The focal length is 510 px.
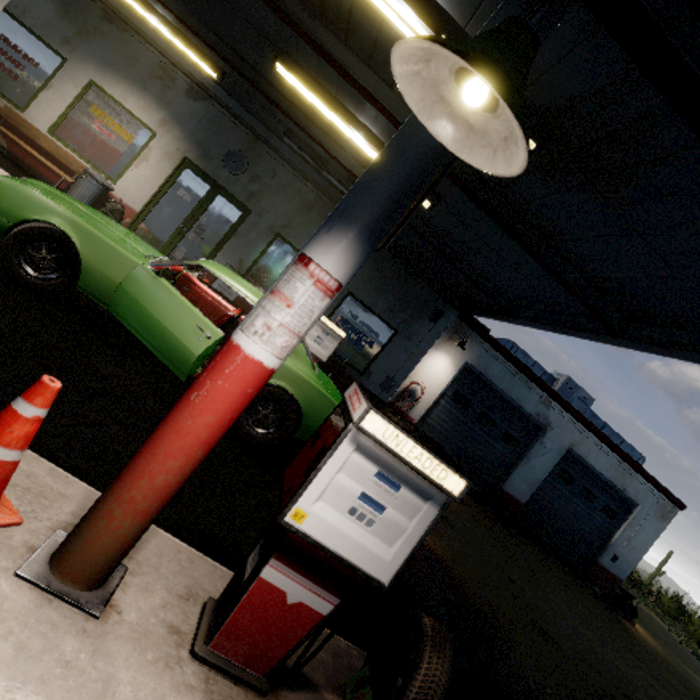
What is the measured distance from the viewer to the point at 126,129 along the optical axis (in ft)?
41.7

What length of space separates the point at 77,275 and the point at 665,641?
26.1 meters

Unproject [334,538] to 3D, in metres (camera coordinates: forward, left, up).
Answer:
(2.51, 0.06, -0.92)

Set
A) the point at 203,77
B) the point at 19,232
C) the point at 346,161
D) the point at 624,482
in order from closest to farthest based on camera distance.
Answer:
the point at 19,232
the point at 346,161
the point at 203,77
the point at 624,482

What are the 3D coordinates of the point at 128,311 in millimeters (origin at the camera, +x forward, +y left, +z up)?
(6153, 2461, 427)

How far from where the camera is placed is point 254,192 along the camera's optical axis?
1308 cm

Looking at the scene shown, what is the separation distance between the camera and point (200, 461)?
256 cm

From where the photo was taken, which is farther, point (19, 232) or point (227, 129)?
point (227, 129)

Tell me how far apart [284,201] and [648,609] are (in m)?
35.6

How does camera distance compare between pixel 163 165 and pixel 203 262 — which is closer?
pixel 203 262

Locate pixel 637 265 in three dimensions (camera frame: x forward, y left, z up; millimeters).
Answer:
(4999, -3008, 878)

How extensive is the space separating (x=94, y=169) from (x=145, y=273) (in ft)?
26.6

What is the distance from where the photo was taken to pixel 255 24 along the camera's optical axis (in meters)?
7.19

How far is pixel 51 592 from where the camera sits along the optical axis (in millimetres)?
2442

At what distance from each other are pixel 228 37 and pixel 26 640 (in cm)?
895

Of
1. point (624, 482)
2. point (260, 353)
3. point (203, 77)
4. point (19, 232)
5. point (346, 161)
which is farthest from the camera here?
point (624, 482)

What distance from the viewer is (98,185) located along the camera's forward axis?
40.0 ft

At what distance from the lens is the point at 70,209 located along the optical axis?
20.6 feet

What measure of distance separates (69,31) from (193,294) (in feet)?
27.9

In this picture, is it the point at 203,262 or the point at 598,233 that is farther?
the point at 203,262

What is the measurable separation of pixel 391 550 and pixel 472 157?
6.24 feet

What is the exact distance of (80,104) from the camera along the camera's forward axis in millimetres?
12578

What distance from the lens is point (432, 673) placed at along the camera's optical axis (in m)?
2.67
